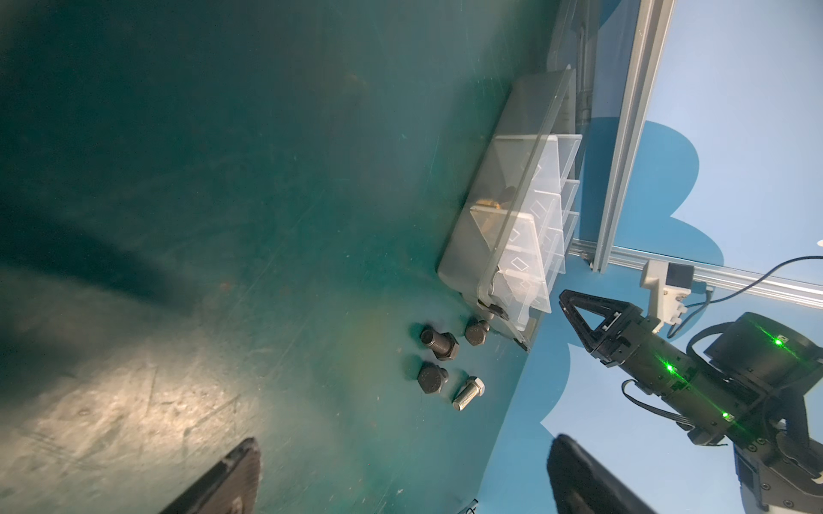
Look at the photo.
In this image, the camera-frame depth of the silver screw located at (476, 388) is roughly 0.38 metres.
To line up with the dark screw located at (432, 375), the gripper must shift right.
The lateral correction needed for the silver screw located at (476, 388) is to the right.
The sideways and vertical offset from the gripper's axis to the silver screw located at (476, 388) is 0.09 metres right and 0.22 metres down.
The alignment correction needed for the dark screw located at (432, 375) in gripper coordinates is 0.02 metres right and 0.12 metres down.
